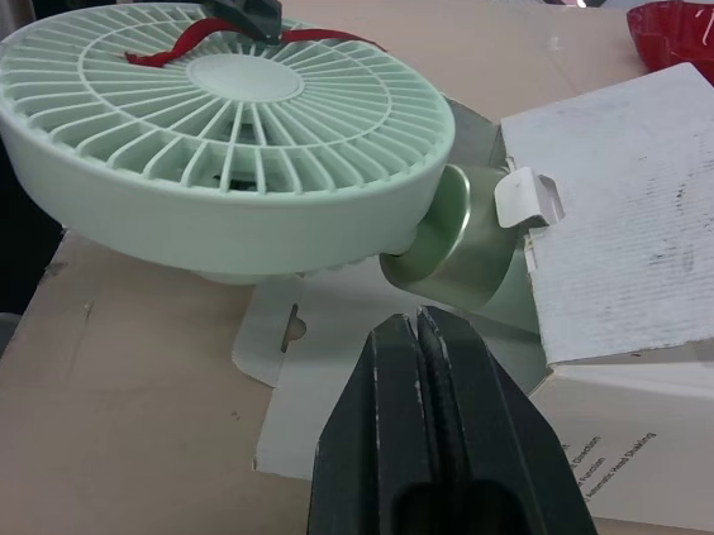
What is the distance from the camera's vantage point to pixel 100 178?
0.12 meters

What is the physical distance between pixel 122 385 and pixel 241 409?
59 millimetres

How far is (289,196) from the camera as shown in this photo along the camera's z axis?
0.430 ft

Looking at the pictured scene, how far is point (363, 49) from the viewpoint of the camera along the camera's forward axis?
21.1 cm

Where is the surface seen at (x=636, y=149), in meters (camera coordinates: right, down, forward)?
(0.098, -0.042, 0.172)

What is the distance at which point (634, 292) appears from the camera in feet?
0.42

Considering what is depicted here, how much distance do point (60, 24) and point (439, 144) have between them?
0.433ft

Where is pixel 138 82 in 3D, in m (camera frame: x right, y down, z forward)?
(-0.067, -0.057, 0.157)

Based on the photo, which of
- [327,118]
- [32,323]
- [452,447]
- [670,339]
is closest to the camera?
[452,447]

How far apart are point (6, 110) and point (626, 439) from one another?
0.19 meters

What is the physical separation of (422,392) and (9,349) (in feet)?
0.83

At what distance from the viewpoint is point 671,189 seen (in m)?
0.15

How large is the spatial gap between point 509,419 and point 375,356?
0.02 metres

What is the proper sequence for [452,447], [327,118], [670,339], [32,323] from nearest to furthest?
[452,447], [670,339], [327,118], [32,323]

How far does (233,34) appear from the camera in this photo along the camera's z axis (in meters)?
0.20

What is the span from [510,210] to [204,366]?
0.16 m

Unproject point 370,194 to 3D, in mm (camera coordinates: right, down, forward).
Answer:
(4, -21, 142)

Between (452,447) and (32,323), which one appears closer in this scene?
(452,447)

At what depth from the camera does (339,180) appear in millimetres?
148

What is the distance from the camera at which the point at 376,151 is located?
6.18 inches

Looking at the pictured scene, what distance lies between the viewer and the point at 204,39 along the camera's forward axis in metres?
0.19

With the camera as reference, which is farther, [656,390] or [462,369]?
[656,390]

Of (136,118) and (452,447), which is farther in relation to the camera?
(136,118)
